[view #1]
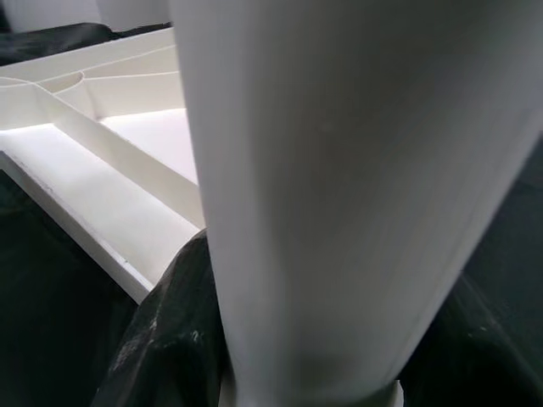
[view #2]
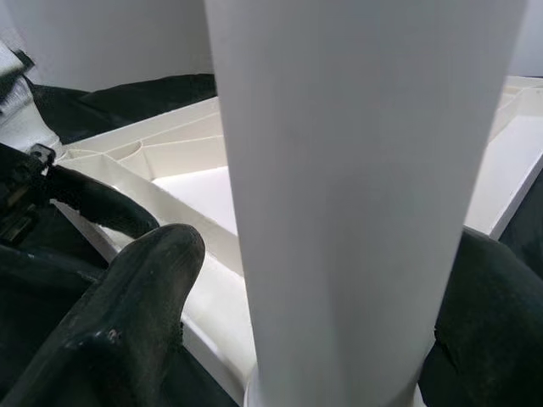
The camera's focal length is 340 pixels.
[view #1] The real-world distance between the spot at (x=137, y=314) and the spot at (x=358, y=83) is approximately 5 centimeters.
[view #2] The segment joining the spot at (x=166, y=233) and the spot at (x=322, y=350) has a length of 4 centimeters.
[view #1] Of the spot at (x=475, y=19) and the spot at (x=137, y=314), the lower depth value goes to the spot at (x=475, y=19).
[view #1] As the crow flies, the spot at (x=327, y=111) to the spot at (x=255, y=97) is 1 centimeter.
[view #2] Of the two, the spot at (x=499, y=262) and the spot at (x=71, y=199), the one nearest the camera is the spot at (x=499, y=262).
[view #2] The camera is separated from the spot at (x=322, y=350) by 7 centimeters.
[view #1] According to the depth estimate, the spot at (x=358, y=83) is 4 centimeters from the camera.
